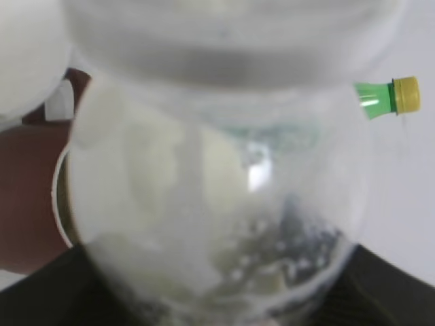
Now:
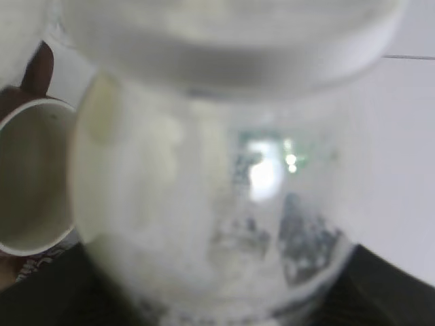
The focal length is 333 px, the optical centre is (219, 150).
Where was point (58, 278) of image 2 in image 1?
on the gripper
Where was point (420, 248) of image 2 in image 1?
out of view
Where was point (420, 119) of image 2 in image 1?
out of view
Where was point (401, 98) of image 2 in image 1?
out of view
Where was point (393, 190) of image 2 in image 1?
out of view
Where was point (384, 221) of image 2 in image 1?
out of view
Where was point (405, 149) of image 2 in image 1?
out of view
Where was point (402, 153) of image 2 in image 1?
out of view
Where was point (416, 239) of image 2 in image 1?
out of view
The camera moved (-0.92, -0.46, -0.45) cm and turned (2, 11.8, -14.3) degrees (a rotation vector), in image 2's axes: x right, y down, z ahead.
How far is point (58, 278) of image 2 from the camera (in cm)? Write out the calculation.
In image 1: it moves with the camera, so can't triangulate
Depth ≈ 7.0 cm
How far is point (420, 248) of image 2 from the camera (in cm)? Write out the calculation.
In image 1: out of view, so can't triangulate
Depth ≈ 32.9 cm
